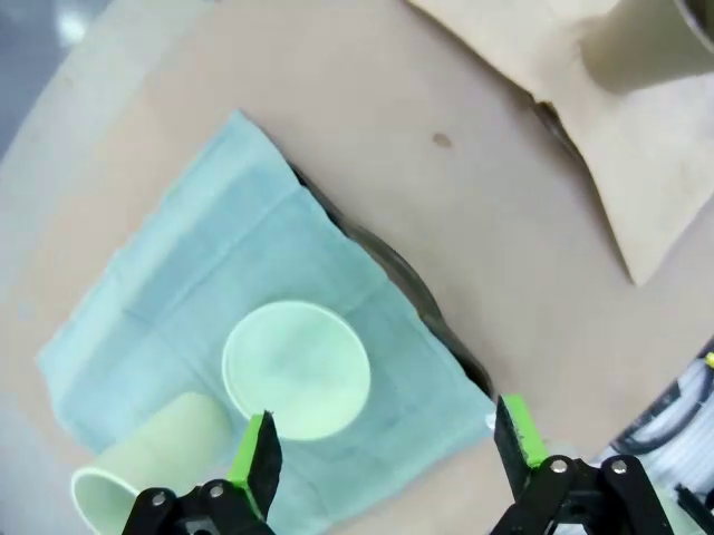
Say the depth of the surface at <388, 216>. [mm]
327 millimeters, roughly.
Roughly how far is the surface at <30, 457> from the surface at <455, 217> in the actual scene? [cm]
It comes to 65.5 centimeters.
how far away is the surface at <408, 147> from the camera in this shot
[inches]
That's 12.4 inches.
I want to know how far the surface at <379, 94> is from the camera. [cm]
30.8 centimeters from the camera.
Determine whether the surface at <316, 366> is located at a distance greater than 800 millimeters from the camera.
no
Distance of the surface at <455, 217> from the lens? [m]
The depth is 0.323 meters.
